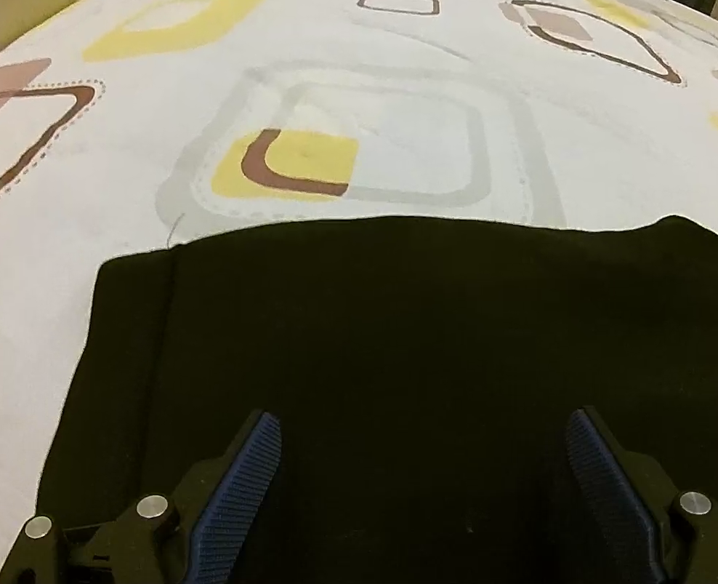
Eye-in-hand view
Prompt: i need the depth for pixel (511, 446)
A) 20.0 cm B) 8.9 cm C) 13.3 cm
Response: C

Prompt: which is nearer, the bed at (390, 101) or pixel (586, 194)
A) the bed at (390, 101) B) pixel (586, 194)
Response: B

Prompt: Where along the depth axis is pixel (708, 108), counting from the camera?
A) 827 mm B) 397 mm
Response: B

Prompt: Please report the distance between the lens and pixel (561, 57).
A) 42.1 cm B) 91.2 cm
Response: A

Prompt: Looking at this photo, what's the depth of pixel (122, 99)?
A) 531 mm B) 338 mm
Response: B

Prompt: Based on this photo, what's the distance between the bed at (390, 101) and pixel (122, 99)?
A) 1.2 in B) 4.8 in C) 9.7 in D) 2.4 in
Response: C

